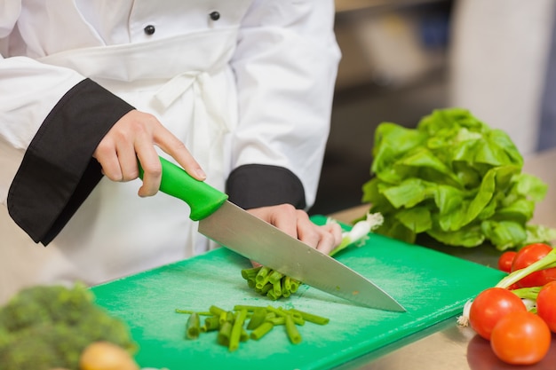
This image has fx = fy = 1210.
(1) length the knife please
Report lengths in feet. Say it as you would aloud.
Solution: one foot
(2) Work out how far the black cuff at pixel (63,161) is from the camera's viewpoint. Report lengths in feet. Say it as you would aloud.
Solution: four feet
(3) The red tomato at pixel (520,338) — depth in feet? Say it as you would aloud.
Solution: four feet
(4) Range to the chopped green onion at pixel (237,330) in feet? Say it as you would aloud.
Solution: four feet
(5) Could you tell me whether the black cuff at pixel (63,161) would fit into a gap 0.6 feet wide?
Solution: yes
